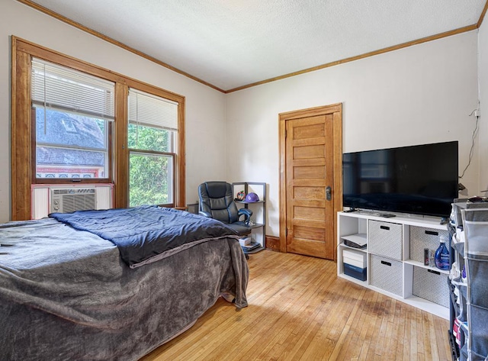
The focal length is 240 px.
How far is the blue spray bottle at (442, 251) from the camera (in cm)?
201.0
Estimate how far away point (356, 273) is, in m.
2.672
